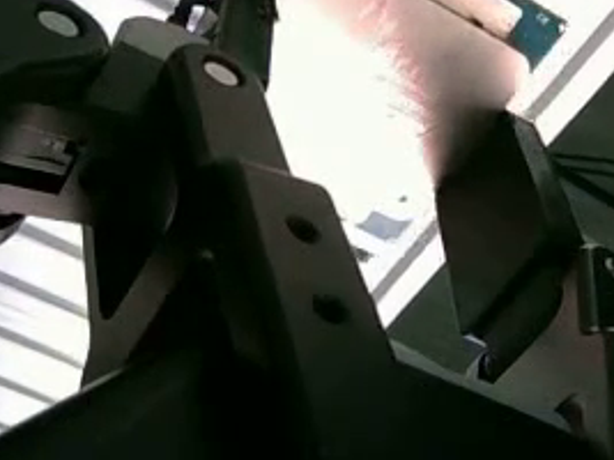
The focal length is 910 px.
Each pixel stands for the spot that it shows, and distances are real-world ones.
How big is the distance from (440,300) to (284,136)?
153.2 cm

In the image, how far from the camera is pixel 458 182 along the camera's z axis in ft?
0.517

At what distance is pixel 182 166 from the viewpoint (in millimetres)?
99

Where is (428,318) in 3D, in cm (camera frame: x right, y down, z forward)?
(22.2, 15.9, 168.7)

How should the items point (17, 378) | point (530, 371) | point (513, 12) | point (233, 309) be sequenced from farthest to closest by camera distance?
point (17, 378) → point (513, 12) → point (530, 371) → point (233, 309)

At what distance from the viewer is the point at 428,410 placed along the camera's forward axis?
88 millimetres

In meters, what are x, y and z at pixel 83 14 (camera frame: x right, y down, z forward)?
(-0.027, -0.026, 0.110)

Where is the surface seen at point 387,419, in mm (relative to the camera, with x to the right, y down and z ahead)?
(7, 15, 76)

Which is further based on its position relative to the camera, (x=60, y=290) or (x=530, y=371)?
(x=60, y=290)

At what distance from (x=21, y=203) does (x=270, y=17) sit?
1.89 inches

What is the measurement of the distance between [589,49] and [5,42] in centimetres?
37.5

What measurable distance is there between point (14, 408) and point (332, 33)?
50.1cm

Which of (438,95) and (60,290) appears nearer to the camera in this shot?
(438,95)

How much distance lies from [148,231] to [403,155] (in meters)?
0.060

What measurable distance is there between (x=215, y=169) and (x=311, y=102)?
0.058m

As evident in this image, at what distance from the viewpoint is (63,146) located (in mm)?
107

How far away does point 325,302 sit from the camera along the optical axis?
0.084m

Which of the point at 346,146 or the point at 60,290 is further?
the point at 60,290

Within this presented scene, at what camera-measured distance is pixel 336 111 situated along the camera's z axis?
0.495 feet

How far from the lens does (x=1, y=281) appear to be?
0.520 meters

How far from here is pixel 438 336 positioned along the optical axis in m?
1.719

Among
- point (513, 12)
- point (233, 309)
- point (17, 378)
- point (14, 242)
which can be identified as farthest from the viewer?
point (17, 378)

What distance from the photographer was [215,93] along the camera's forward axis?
0.108 metres
